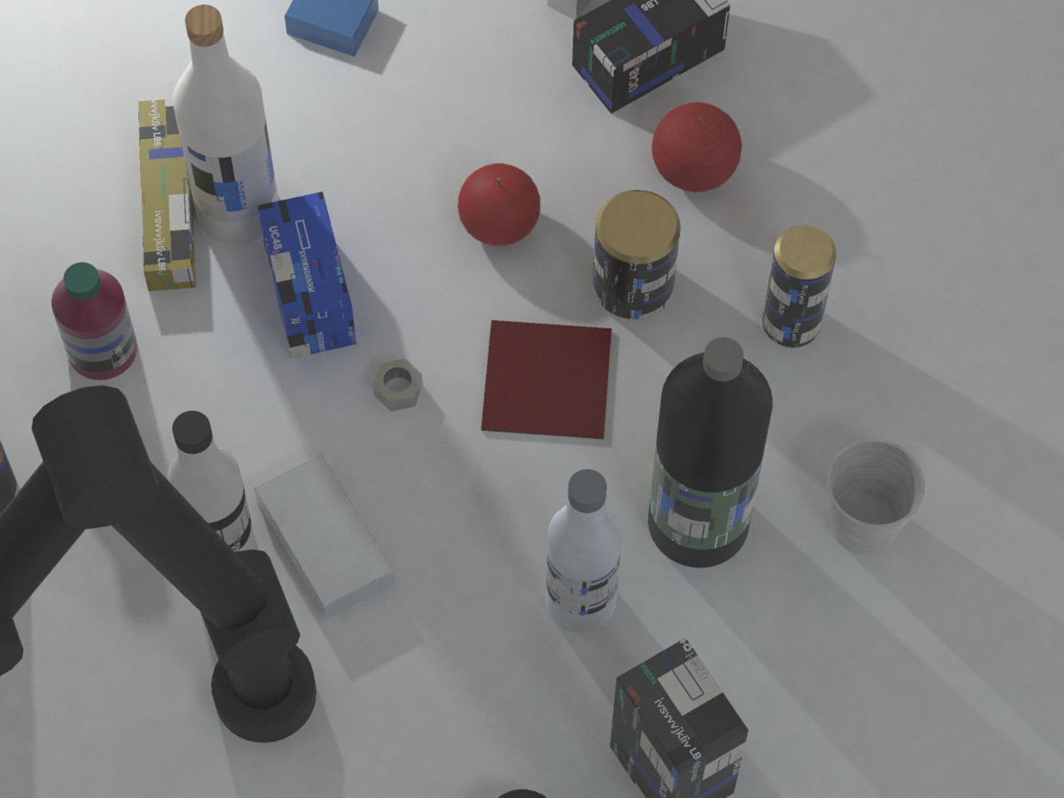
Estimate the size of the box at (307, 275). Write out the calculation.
Actual span ≈ 13.8 cm
Edge pixels: (289, 199), (326, 351)
Span in the image = √((326 - 289)² + (351 - 199)²) = 156 px
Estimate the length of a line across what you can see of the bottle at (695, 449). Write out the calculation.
Actual span ≈ 8.5 cm
Edge pixels: (656, 443), (761, 461)
Span in the image = √((761 - 656)² + (461 - 443)²) = 107 px
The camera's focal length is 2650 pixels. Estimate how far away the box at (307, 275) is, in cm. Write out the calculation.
Depth = focal length · actual span / span in the image = 2650 · 13.8 / 156 = 234.4 cm
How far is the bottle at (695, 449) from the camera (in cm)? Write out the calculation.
Depth = focal length · actual span / span in the image = 2650 · 8.5 / 107 = 210.5 cm
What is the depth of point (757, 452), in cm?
210.7
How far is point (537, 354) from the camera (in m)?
2.361
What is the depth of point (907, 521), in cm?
222.5
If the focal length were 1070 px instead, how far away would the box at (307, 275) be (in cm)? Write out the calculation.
Depth = focal length · actual span / span in the image = 1070 · 13.8 / 156 = 94.7 cm
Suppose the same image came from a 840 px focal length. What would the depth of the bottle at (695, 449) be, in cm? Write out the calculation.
Depth = focal length · actual span / span in the image = 840 · 8.5 / 107 = 66.7 cm
